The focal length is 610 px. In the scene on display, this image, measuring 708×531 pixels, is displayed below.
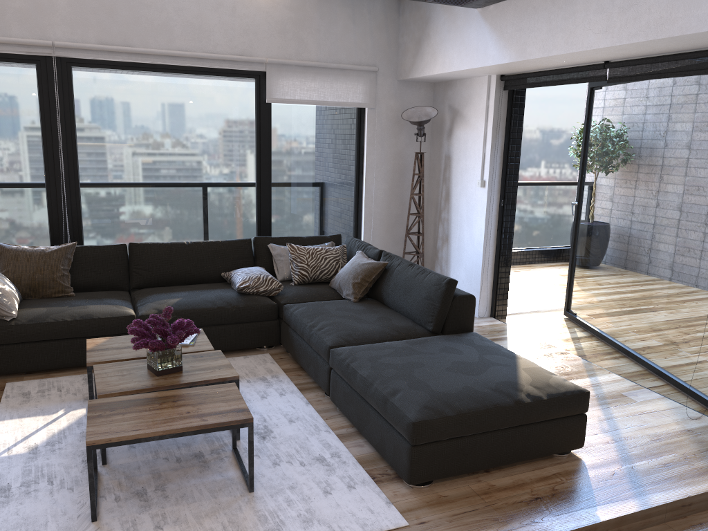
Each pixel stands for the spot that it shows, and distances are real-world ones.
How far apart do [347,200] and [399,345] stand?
260cm

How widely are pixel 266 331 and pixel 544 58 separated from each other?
8.58 feet

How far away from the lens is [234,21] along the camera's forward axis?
5.02 metres

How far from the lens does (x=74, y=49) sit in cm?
461

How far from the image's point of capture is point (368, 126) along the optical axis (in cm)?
568

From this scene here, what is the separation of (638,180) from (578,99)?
129 ft

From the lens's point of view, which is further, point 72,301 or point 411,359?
point 72,301

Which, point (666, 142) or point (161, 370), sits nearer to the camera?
point (161, 370)

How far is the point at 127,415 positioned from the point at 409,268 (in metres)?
2.20

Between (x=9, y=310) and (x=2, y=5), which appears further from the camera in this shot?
(x=2, y=5)

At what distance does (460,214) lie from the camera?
18.2ft

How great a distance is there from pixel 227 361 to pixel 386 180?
314 cm

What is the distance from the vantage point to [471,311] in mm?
3863

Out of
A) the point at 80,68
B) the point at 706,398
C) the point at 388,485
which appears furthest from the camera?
the point at 80,68

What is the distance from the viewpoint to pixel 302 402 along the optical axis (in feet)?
11.7

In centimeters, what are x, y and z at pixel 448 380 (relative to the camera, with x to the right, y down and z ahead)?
(46, 51, 298)

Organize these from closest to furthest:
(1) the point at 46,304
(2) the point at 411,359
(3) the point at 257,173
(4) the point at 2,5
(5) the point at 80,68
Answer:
1. (2) the point at 411,359
2. (1) the point at 46,304
3. (4) the point at 2,5
4. (5) the point at 80,68
5. (3) the point at 257,173

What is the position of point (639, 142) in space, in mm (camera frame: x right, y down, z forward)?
(2085, -969, 4471)

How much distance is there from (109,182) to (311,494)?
11.2 ft

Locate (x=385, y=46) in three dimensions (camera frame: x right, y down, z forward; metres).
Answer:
(0.29, -2.08, 5.58)

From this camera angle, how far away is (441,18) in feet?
16.2

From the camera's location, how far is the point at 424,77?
538cm

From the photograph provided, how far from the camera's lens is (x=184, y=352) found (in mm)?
3328
